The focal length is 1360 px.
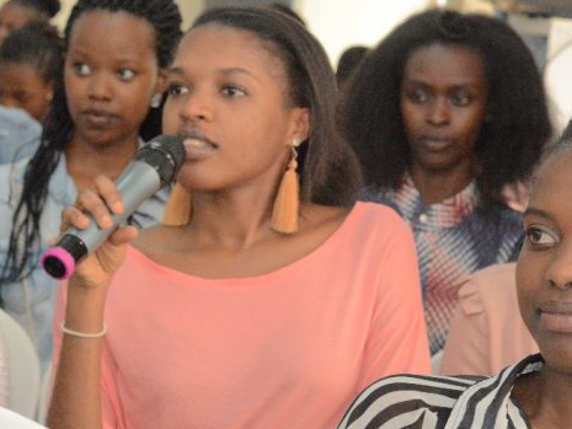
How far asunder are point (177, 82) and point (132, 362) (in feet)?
1.46

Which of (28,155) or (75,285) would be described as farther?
(28,155)

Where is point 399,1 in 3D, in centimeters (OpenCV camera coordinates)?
(81, -152, 972)

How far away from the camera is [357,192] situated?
2.40 metres

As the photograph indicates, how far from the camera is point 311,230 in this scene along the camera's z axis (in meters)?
2.25

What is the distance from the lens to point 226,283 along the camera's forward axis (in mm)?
2148

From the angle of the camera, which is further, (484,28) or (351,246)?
(484,28)

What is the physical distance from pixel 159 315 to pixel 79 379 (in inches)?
8.5

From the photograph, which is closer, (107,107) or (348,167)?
(348,167)

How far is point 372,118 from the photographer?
3.13 meters

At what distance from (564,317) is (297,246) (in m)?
0.90

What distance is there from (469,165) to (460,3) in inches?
188

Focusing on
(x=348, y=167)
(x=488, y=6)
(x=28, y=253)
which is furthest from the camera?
(x=488, y=6)

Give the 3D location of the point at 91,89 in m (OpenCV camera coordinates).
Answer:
(-0.42, -0.27, 2.92)

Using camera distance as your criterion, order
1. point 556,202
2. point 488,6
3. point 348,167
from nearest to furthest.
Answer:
1. point 556,202
2. point 348,167
3. point 488,6

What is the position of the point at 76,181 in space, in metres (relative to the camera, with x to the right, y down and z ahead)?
(-0.47, -0.07, 3.01)

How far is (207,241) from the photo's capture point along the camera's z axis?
7.31ft

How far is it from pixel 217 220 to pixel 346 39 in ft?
25.2

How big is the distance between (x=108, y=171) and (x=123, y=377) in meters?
0.99

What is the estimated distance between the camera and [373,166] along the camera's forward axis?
3.09 meters

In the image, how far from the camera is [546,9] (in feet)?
15.9

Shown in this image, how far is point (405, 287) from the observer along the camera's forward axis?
2151mm

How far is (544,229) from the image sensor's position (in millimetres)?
1413
